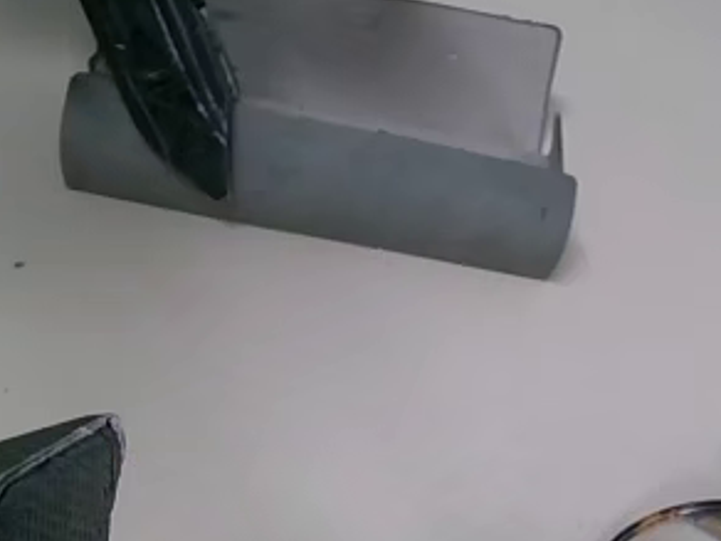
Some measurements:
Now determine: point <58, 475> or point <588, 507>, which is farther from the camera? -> Point <588, 507>
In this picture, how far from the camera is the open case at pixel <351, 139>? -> Roughly 11.4 in
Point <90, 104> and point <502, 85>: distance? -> Roughly 5.4 in
